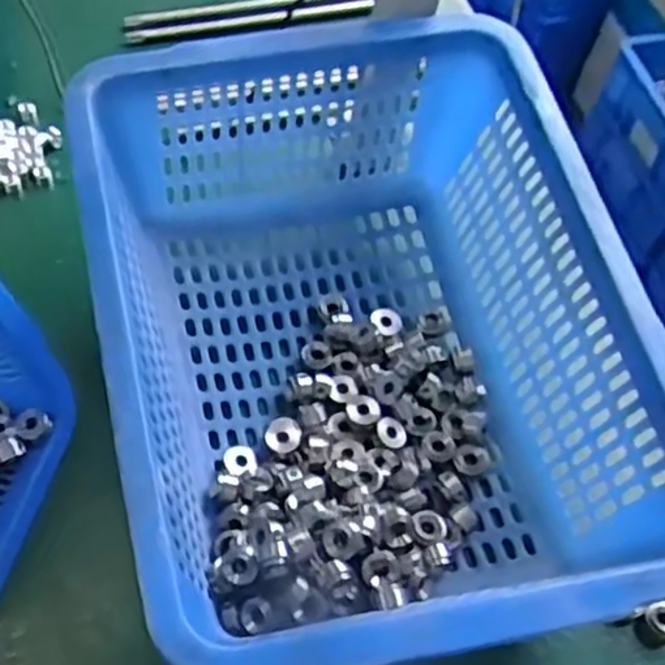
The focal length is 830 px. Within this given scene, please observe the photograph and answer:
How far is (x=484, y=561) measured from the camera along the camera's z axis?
1.540 ft

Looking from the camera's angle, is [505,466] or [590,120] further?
[590,120]

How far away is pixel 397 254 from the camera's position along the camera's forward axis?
58.2cm

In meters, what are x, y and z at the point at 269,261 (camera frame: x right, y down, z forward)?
(-0.044, -0.046, 0.568)

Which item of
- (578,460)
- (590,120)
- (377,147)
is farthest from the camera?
(590,120)

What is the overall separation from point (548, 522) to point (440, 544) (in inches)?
2.69

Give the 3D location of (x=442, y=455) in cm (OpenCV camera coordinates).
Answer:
(6.4, 7.5, 50.0)

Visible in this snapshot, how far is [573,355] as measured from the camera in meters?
0.472

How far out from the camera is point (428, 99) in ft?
1.959

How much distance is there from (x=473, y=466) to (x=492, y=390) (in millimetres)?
55

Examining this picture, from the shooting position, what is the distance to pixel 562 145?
19.36 inches

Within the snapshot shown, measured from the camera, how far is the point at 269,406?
51.2 centimetres

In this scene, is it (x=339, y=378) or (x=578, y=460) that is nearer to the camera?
(x=578, y=460)

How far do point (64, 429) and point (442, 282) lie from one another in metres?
0.271

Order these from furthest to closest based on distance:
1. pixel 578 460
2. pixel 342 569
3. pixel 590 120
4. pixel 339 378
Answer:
pixel 590 120 > pixel 339 378 > pixel 578 460 > pixel 342 569

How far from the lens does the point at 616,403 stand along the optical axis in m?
0.443

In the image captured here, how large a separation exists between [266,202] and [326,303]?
0.267 ft

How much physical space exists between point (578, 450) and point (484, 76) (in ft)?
0.779

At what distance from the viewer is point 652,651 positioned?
0.451 m

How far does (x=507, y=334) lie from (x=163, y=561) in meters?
0.270

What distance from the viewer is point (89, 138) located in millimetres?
453

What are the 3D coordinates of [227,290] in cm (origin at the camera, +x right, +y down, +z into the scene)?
(-7.0, -2.7, 55.1)

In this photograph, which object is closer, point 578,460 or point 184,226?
point 578,460
